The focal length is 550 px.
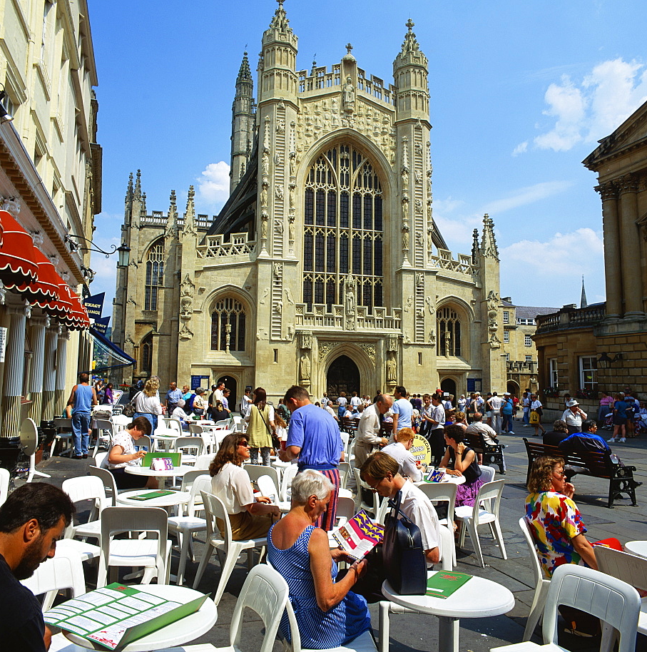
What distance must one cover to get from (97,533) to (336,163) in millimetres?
28216

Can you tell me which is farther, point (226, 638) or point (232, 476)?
point (232, 476)

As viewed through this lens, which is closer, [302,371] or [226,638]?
[226,638]

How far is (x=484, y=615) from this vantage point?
279cm

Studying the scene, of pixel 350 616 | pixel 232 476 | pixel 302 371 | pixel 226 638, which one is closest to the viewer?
pixel 350 616

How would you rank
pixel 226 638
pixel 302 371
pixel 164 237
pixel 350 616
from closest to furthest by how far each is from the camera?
pixel 350 616, pixel 226 638, pixel 302 371, pixel 164 237

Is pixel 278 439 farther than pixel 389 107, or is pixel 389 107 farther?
pixel 389 107

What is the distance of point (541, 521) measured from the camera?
402 cm

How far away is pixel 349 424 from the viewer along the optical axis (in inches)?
681

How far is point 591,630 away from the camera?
3863 mm

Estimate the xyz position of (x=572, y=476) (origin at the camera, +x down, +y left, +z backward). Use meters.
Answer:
(2.64, -4.35, -9.61)

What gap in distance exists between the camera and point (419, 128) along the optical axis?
3053 centimetres

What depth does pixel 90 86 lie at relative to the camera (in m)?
21.4

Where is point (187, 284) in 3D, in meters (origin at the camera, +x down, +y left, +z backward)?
(-2.06, 6.72, -26.80)

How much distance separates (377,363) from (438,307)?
503 cm

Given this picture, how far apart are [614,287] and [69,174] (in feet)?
65.8

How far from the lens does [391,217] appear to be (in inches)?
1202

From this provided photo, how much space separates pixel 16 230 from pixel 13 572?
5.72 m

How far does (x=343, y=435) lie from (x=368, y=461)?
5993mm

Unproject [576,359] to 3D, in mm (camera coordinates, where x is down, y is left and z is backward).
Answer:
(1421, -10632, -23101)

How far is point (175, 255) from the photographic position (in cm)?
2867

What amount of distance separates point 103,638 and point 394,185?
3011cm

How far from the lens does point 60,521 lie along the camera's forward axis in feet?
7.33
